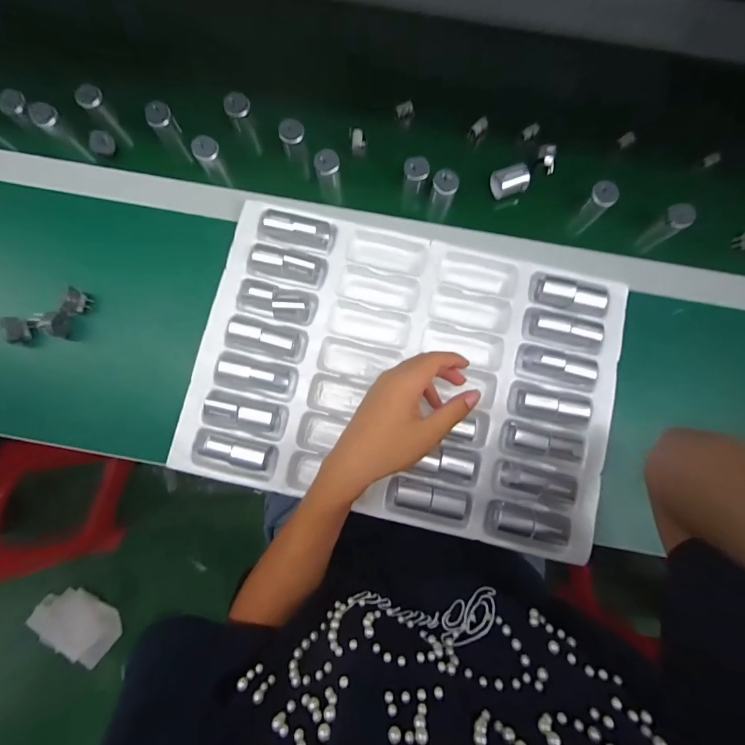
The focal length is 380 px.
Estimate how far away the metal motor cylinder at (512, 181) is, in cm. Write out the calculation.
Edge pixels: (490, 188), (530, 174)
Physical size ≈ 5.3 cm
Size in the image = √((530 − 490)² + (188 − 174)²) = 42 px
Depth = focal length × physical size / size in the image = 380 × 5.3 / 42 = 48.0 cm
